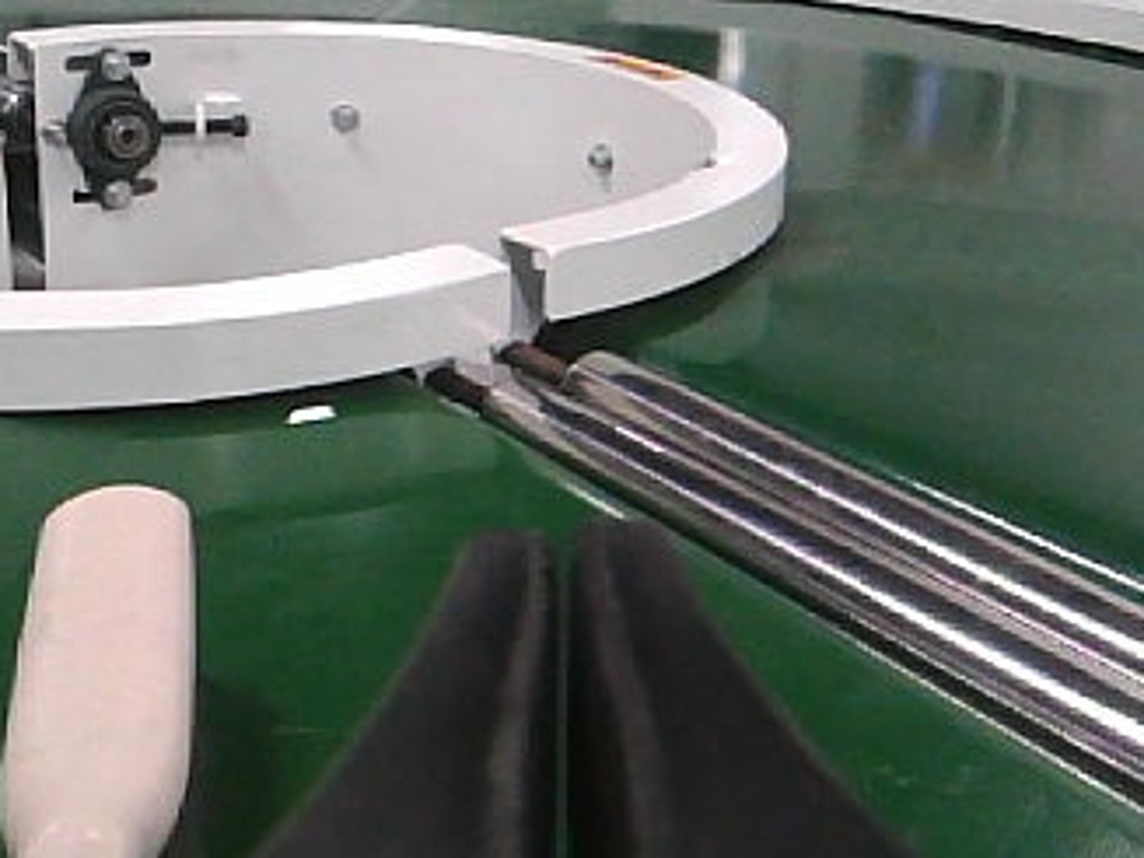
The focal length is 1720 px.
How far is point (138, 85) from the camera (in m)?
1.141
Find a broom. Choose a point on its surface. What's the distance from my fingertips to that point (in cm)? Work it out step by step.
Where the fingertips would meet: at (552, 650), depth: about 12.0 cm
Broom: at (99, 716), depth: about 35.6 cm
Forward = object depth - fingertip depth = 35.6 - 12.0 = 23.6 cm
Right of the fingertips: about -9.3 cm
Down from the fingertips: about 7.2 cm
Straight-line distance = sqrt(forward^2 + right^2 + down^2) = sqrt(23.6^2 + (-9.3)^2 + 7.2^2) = 26.4 cm
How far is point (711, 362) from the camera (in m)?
0.719
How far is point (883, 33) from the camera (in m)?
1.476
